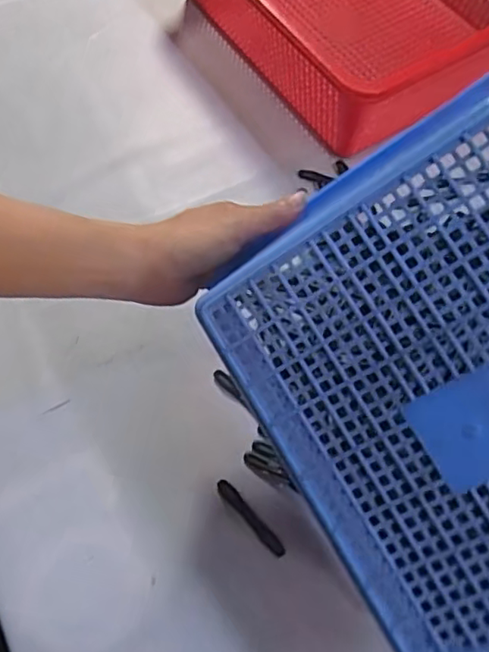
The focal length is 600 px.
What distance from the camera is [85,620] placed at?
43.7 cm

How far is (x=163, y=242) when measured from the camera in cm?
36.3

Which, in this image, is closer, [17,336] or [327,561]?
[327,561]

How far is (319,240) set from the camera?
0.305 metres

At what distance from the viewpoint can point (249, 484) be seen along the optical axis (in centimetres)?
47.9

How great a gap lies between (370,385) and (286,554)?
205 mm

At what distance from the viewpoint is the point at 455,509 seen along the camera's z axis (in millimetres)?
302

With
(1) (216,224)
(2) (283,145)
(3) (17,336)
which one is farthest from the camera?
(2) (283,145)

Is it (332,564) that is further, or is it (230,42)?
(230,42)

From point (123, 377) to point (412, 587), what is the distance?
11.26 inches

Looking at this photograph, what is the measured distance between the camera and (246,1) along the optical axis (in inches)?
22.25

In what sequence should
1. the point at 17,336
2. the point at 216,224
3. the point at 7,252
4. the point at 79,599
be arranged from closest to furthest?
the point at 7,252 → the point at 216,224 → the point at 79,599 → the point at 17,336

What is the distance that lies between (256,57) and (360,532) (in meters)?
0.516

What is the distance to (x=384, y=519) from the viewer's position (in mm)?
315

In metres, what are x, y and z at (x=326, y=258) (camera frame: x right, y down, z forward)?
(0.040, -0.034, 0.305)

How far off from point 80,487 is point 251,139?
38.9 centimetres

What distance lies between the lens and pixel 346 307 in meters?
0.306

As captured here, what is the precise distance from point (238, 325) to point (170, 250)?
0.072 meters

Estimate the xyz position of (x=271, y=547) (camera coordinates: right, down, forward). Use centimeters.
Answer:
(1.8, 16.2, 46.0)

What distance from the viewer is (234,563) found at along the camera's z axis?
0.455 meters

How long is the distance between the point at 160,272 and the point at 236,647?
26.6 cm

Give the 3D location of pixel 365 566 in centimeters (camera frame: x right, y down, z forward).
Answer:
(6.0, 12.1, 32.1)
